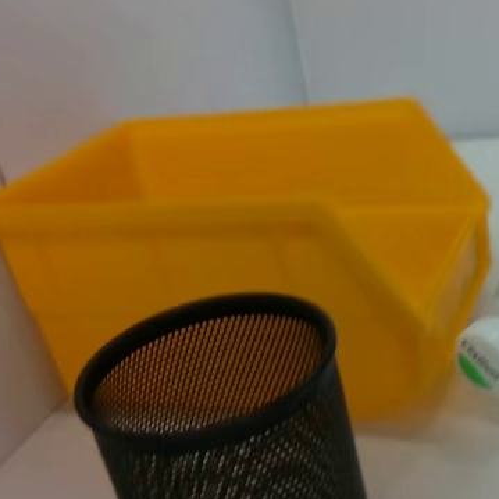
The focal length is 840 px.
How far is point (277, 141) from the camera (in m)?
0.468
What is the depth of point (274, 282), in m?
0.362
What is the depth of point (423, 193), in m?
0.455
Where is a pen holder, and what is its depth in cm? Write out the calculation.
Pixel: (234, 462)
Edge pixels: (116, 492), (353, 445)
Size in the image = √((353 - 116)² + (492 - 445)²) = 242 px
Physical size ≈ 7.4 cm
Distance from the camera = focal length · physical size / size in the image = 840 · 7.4 / 242 = 25.7 cm
